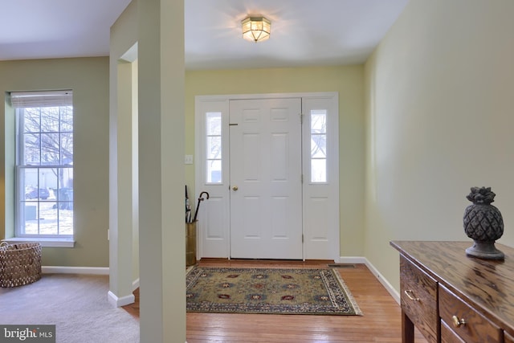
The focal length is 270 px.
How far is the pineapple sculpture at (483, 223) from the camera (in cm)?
97.7
